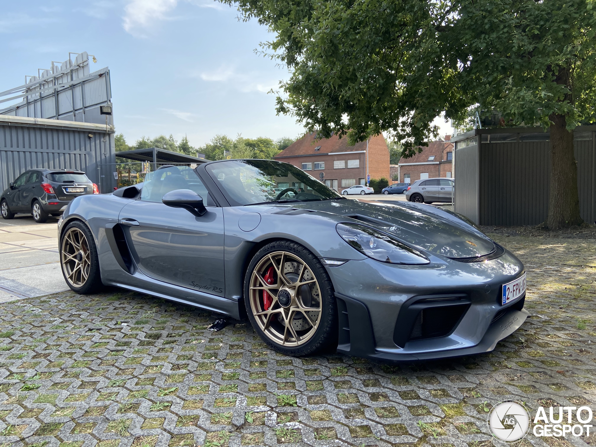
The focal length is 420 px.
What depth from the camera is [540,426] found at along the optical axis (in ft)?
6.25

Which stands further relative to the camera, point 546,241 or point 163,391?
point 546,241

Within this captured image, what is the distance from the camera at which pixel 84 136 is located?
19.2m

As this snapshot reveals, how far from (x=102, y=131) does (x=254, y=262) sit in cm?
1965

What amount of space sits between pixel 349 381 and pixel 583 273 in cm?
423

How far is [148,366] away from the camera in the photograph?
8.62ft

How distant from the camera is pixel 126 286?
3.80 m

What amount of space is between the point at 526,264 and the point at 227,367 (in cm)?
481

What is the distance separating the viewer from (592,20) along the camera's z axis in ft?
21.7

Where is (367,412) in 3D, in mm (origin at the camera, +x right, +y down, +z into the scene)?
(339, 925, 2057)

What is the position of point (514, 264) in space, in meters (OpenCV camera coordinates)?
(1.44, 0.27, 2.80)

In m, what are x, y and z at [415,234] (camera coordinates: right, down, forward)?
(0.78, 0.07, 2.78)

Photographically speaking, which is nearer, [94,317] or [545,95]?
[94,317]

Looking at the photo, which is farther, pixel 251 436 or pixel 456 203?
pixel 456 203

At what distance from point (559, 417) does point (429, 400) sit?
1.89ft

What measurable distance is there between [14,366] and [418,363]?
8.23 ft

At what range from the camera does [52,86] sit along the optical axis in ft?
74.9

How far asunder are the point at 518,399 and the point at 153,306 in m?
3.08

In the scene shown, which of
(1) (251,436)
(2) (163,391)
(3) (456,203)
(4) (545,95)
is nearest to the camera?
(1) (251,436)

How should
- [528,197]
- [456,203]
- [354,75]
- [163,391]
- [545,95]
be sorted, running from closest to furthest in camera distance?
1. [163,391]
2. [545,95]
3. [354,75]
4. [528,197]
5. [456,203]

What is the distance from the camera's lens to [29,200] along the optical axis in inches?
524

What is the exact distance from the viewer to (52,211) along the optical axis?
12.9 m

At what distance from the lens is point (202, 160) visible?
925 inches
